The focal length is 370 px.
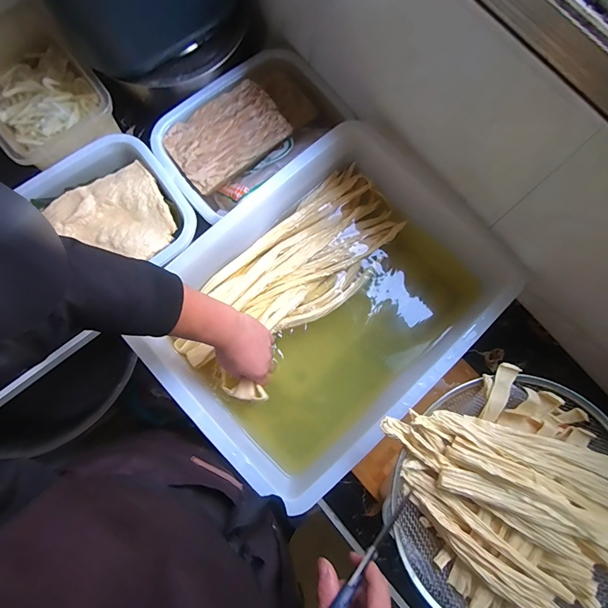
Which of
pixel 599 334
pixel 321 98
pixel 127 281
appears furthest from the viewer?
pixel 321 98

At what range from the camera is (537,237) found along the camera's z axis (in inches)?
19.98

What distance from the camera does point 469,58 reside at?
47.9cm

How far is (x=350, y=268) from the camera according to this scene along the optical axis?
23.98 inches

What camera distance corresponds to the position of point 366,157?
62.3 centimetres

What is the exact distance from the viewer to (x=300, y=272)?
23.97 inches

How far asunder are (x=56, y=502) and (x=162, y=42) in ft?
1.950

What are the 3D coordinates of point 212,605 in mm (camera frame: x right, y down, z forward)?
(-62, 205, 240)

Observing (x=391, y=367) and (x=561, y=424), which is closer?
(x=561, y=424)

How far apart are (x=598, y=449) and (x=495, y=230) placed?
0.306 m

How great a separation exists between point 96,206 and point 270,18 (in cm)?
40.2

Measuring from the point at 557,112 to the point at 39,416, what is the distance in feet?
3.079

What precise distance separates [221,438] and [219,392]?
8.8 cm

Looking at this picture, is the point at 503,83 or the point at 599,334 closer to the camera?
the point at 503,83

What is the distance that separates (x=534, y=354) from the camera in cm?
64.6

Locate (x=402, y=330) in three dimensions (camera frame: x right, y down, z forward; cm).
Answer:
(15.8, 4.4, 59.6)

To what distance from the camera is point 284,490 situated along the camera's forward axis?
18.21 inches

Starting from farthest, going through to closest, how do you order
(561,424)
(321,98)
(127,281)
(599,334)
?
1. (321,98)
2. (599,334)
3. (561,424)
4. (127,281)

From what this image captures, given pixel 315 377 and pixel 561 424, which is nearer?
pixel 561 424

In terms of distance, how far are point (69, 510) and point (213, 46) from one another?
0.665m

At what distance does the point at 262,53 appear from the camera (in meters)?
0.640

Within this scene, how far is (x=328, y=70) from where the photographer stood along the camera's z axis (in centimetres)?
61.2

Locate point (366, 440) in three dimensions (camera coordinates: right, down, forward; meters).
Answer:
(0.082, 0.179, 0.474)
